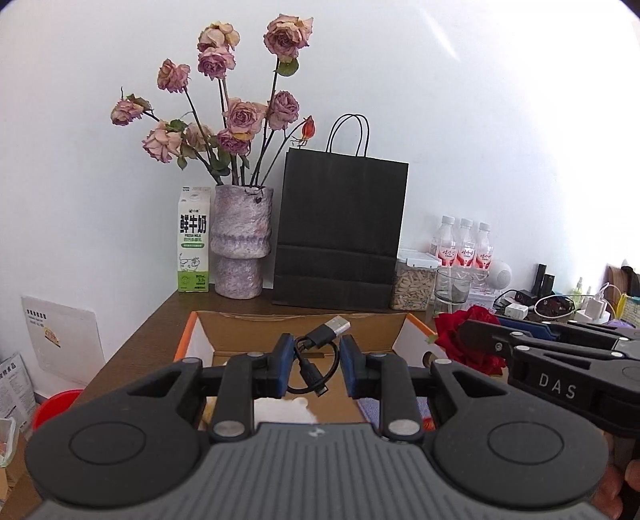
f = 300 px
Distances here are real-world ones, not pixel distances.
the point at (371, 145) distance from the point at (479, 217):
0.363 meters
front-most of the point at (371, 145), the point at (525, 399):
The point at (525, 399)
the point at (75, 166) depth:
0.625 meters
